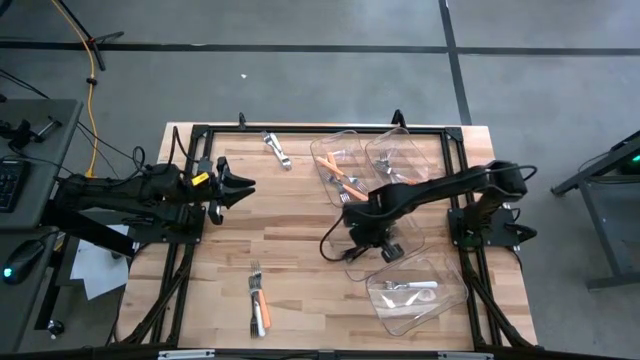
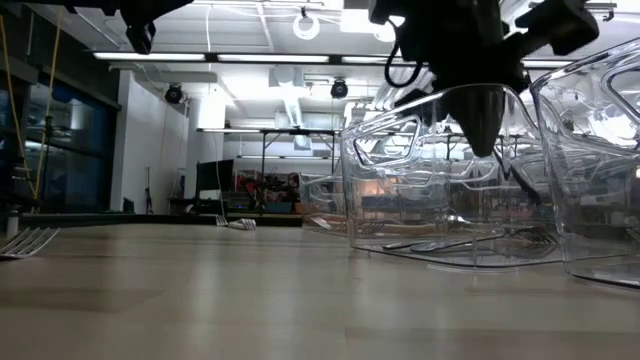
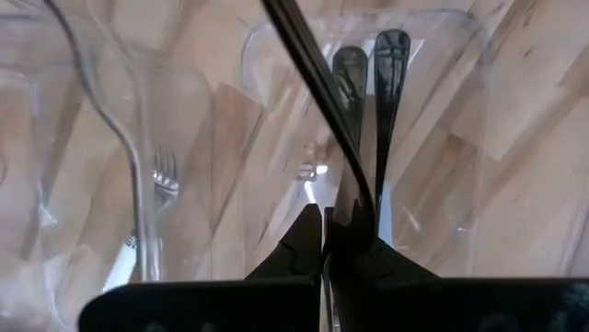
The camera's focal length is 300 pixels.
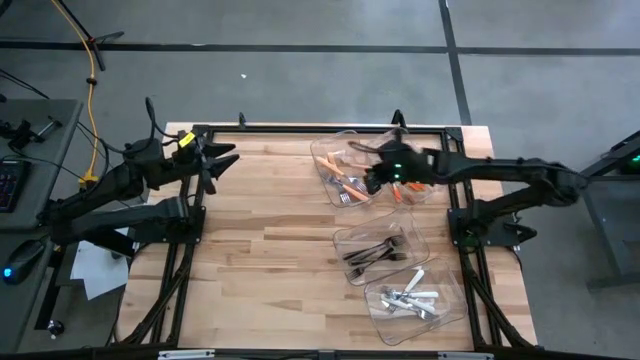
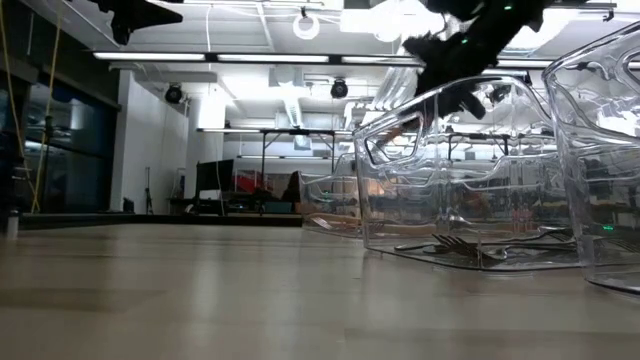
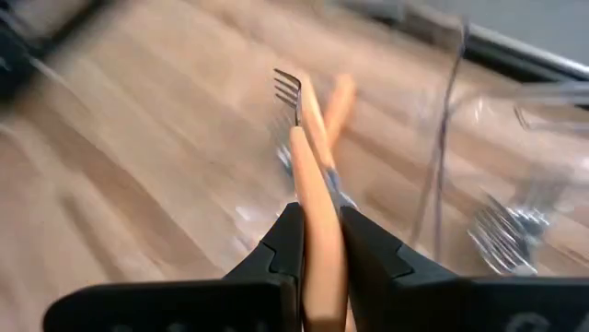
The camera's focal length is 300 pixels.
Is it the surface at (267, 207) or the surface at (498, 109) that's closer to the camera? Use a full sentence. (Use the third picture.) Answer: Comparing the surface at (267, 207) and the surface at (498, 109), the smaller distance from the camera belongs to the surface at (498, 109).
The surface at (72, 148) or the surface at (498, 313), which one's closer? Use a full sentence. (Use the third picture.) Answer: Measured from the camera, the closer of the surface at (498, 313) and the surface at (72, 148) is the surface at (498, 313).
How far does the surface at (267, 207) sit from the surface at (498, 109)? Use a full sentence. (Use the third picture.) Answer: As the crow flies, the surface at (498, 109) to the surface at (267, 207) is 15.2 cm.
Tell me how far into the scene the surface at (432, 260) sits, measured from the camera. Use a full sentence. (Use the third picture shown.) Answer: The depth of the surface at (432, 260) is 18.9 cm.
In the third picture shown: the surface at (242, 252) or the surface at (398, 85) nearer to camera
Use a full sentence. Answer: Comparing how far the surface at (242, 252) and the surface at (398, 85) are from the camera, the nearer is the surface at (398, 85).
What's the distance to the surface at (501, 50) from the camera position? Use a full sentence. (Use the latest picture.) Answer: In camera coordinates, the surface at (501, 50) has a depth of 30.7 cm.
